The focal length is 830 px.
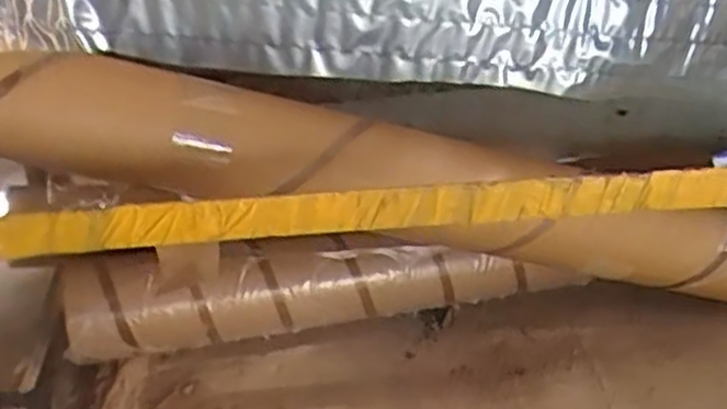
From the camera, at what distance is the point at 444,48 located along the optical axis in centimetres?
67.2

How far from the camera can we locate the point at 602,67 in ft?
2.315

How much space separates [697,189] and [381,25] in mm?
270

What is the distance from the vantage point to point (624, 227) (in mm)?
731

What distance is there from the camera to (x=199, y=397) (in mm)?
777

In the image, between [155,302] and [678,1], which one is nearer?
[678,1]

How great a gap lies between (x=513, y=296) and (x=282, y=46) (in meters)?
0.394

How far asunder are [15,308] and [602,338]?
0.602 meters

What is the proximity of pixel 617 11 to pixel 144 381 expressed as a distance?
1.770 ft

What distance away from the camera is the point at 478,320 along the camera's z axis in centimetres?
89.4

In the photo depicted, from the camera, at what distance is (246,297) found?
78.1 centimetres

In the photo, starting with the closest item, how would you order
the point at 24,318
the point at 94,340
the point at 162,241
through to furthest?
the point at 162,241 < the point at 94,340 < the point at 24,318

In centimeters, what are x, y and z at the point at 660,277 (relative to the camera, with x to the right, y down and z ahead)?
(28.0, 6.9, 78.3)

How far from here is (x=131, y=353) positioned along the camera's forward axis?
76.3 centimetres

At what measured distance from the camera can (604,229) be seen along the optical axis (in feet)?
2.406

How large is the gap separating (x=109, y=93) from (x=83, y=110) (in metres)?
0.023

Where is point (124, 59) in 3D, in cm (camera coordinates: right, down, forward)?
(-18.5, -11.2, 64.5)

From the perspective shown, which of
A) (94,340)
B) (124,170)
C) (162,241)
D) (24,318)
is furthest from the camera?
(24,318)

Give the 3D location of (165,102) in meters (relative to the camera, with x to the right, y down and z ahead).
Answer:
(-0.154, -0.079, 0.645)

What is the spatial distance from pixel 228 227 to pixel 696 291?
1.633ft

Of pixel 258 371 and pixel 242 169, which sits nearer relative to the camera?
pixel 242 169

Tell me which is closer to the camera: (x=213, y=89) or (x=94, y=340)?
(x=213, y=89)

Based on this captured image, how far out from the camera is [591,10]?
2.256ft
